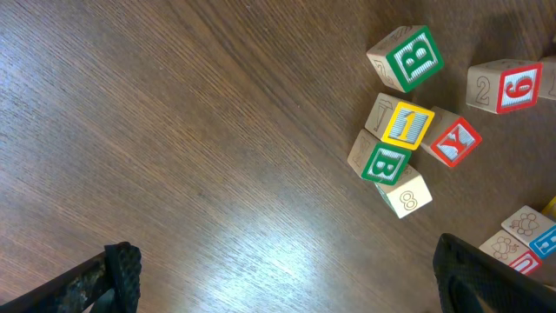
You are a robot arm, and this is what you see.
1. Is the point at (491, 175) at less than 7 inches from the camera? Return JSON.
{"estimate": false}
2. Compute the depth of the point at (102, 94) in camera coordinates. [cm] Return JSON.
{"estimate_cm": 19.4}
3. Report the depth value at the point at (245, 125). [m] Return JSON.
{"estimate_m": 0.213}
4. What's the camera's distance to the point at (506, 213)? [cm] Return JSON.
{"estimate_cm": 27.7}
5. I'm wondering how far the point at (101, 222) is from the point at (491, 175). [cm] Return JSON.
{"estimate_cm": 34.7}
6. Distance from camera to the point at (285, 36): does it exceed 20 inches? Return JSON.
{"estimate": false}
